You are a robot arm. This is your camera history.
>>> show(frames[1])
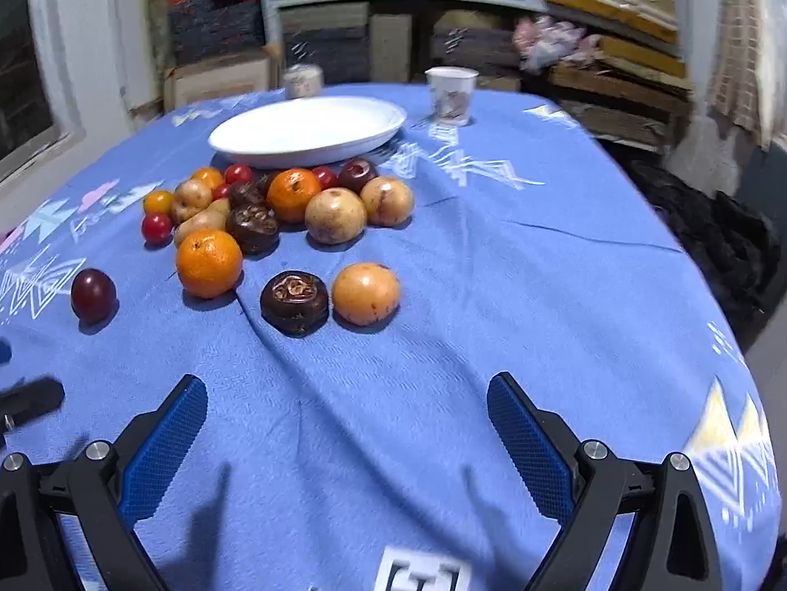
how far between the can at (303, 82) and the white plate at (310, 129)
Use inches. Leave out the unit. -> 4.7
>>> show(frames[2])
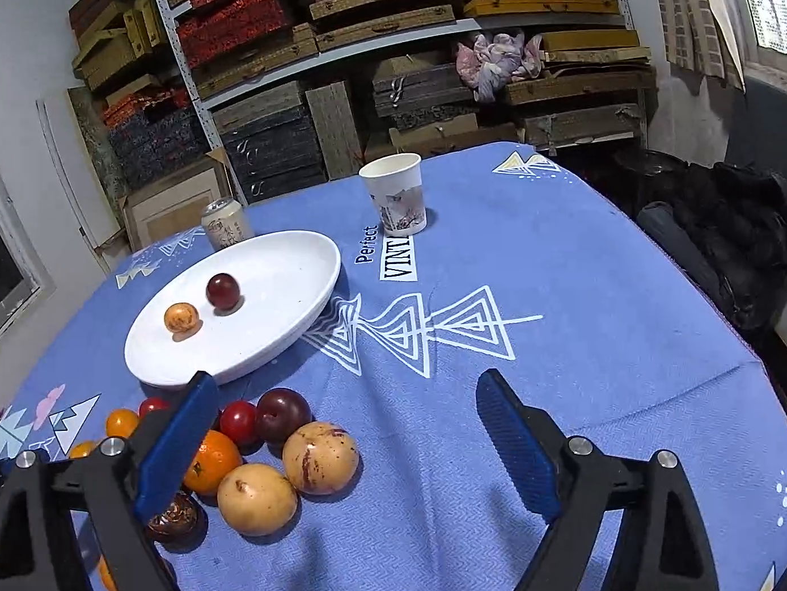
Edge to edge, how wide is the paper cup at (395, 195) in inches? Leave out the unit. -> 2.3
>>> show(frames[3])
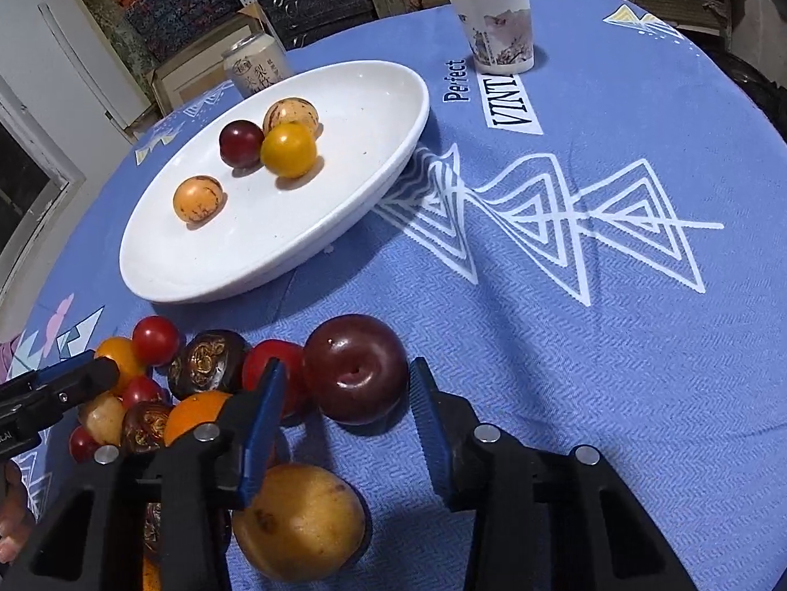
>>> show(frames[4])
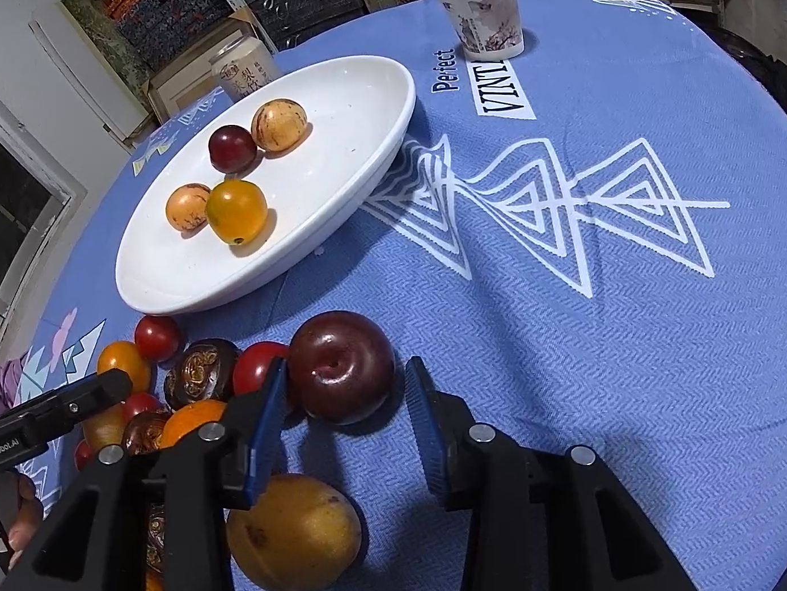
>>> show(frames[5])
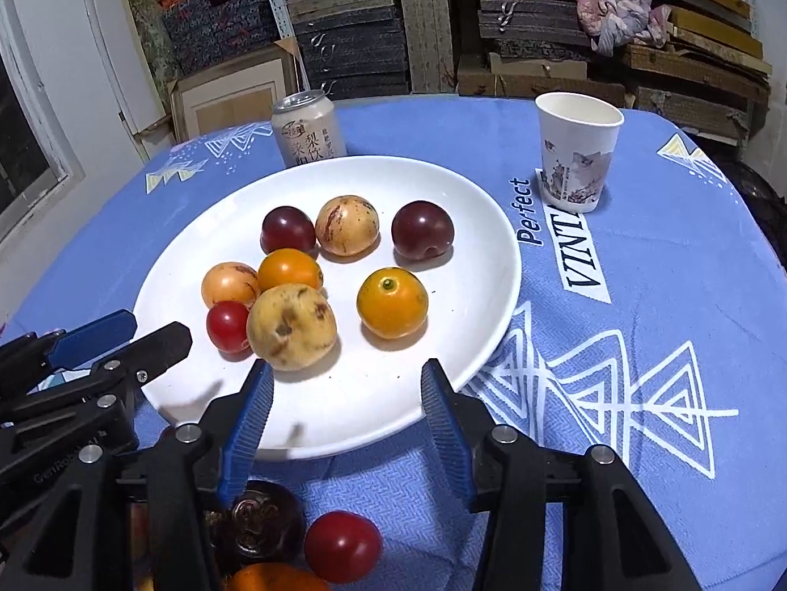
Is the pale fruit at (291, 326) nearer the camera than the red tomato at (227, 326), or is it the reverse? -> pale fruit
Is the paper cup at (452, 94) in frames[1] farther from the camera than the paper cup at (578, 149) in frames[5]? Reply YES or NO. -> YES
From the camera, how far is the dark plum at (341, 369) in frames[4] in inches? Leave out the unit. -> 4.4
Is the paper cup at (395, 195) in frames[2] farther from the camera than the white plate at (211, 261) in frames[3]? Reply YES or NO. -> YES
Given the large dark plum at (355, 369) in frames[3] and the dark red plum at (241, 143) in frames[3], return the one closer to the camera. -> large dark plum
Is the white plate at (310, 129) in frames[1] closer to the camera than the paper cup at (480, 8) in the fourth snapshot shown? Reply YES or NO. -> NO
